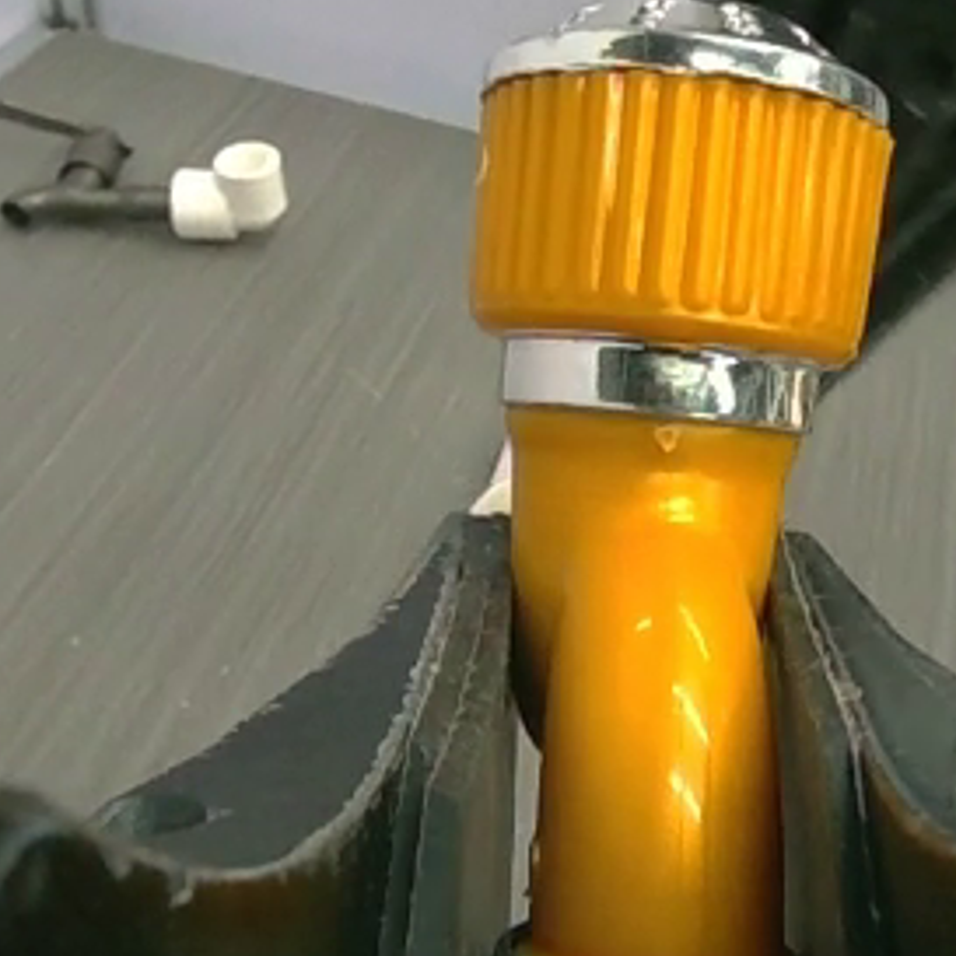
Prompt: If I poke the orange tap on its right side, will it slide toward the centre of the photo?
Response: yes

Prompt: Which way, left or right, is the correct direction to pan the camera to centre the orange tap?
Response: right

